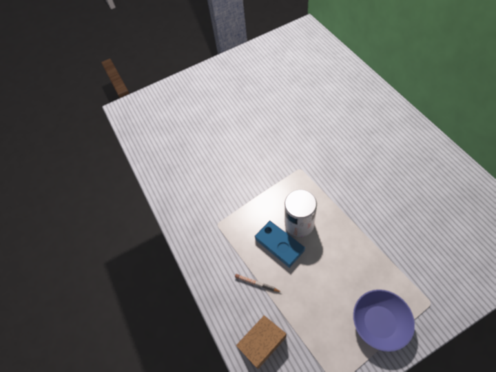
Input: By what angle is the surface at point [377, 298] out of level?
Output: 48°
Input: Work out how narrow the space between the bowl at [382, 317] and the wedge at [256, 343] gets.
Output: 14.1 cm
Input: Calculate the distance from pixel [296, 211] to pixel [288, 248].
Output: 10.4 cm
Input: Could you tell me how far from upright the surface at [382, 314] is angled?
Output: 90°
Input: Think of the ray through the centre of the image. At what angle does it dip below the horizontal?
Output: 59°
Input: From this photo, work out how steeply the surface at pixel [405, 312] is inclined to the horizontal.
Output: 57°
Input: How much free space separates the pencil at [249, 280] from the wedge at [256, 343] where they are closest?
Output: 5.5 cm
